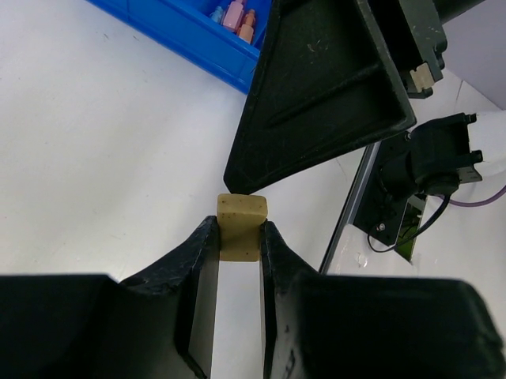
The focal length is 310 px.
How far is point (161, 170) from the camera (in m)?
0.383
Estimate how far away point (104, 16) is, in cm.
41.1
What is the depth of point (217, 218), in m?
0.140
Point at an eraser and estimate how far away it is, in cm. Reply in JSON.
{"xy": [242, 225], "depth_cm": 14.1}
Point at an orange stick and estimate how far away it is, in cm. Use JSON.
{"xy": [250, 24], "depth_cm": 46.5}
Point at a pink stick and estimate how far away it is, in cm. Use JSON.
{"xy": [233, 14], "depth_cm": 45.6}
